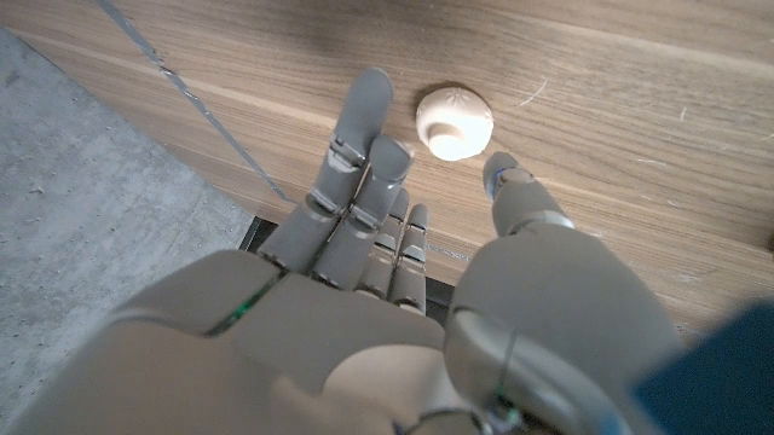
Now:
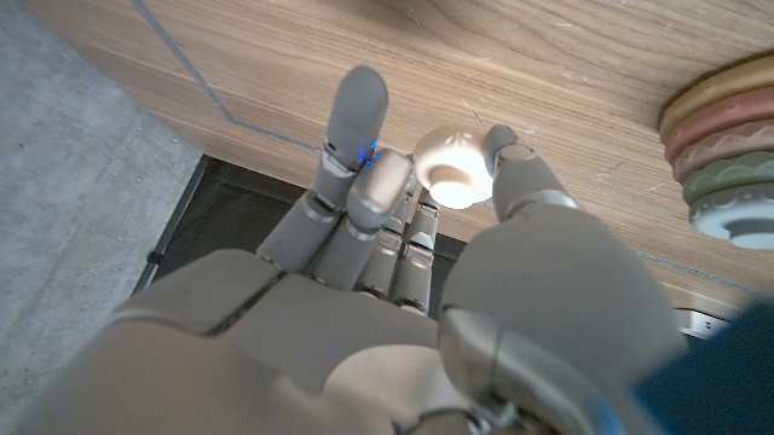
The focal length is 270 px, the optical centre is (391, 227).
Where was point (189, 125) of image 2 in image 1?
[246, 197]
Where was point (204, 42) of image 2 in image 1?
[267, 149]
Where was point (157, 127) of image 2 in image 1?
[219, 198]
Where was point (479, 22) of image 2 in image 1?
[542, 152]
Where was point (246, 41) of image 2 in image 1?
[304, 150]
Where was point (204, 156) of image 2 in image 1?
[256, 218]
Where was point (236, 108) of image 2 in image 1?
[289, 190]
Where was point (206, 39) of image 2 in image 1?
[269, 147]
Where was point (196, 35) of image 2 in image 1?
[261, 144]
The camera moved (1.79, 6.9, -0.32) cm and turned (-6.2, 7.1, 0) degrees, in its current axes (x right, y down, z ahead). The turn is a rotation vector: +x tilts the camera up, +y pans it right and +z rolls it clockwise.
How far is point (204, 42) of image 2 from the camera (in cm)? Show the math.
In image 1: (267, 149)
Lens distortion: small, but non-square pixels can throw off triangulation
Depth ≈ 30.7 cm
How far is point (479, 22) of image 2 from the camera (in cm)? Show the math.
In image 1: (542, 152)
Lens distortion: small, but non-square pixels can throw off triangulation
Depth ≈ 19.5 cm
